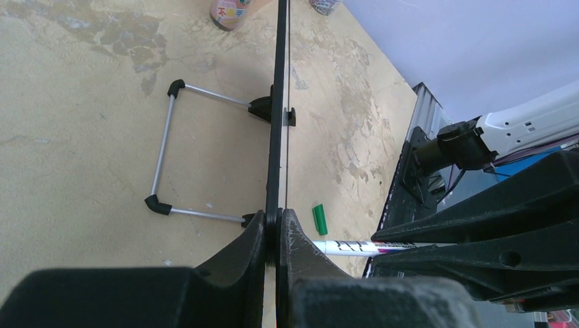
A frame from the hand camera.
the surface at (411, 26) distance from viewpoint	0.72 m
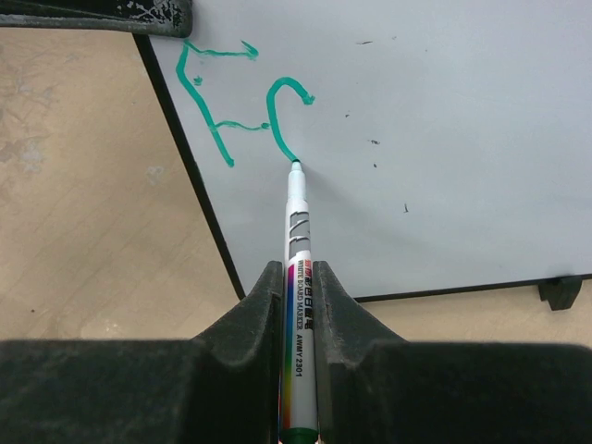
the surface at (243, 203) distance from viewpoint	0.22 m
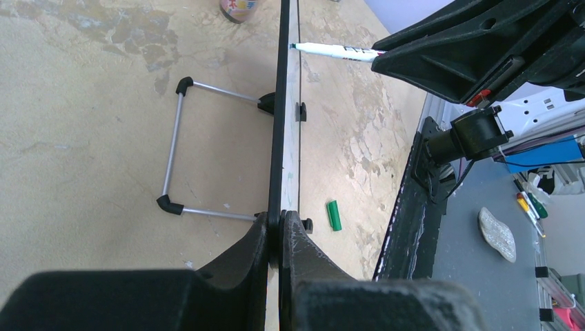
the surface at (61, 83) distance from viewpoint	0.27 m
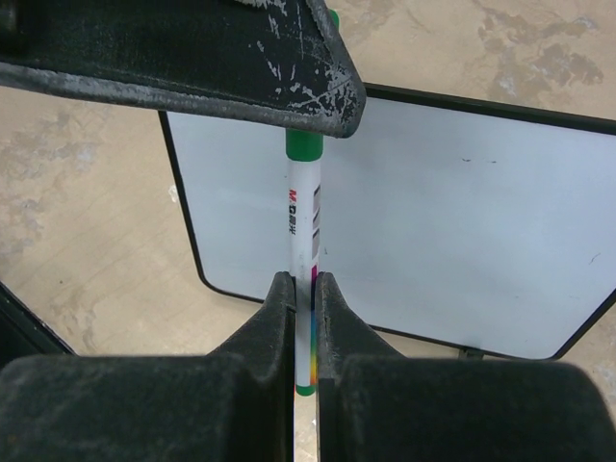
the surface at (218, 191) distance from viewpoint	0.28 m
